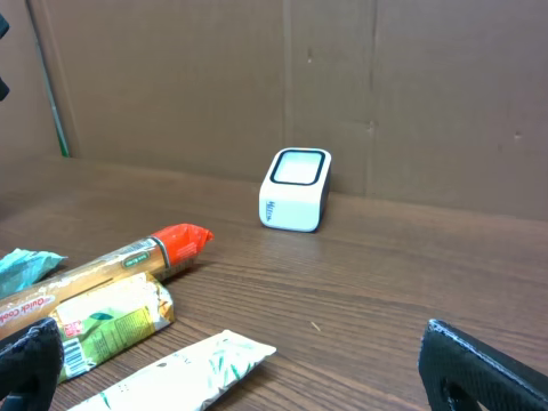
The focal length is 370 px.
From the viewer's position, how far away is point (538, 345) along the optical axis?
0.344m

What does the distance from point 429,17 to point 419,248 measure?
0.309m

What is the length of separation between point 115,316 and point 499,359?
1.084ft

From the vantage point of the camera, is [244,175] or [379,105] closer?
[379,105]

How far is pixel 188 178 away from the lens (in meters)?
0.773

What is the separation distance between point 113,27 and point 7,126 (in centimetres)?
43.0

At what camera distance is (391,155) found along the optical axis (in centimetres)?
60.9

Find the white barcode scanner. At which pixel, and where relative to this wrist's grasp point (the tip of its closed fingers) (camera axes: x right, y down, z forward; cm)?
(293, 190), offset (3.6, -5.6, 43.3)

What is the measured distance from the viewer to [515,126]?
20.61 inches

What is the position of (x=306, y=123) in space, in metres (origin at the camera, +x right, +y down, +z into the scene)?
(0.055, -0.142, 0.650)

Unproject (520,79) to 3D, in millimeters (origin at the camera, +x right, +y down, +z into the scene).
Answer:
(313, -161, 501)

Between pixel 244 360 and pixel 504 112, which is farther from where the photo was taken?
pixel 504 112

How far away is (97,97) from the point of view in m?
0.880

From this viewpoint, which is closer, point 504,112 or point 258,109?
point 504,112

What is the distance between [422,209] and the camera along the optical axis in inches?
23.42

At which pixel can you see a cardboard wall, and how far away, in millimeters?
[392, 93], 572 millimeters

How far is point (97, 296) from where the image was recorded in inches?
13.49

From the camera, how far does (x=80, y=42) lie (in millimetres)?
840

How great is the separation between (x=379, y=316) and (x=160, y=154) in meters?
0.640
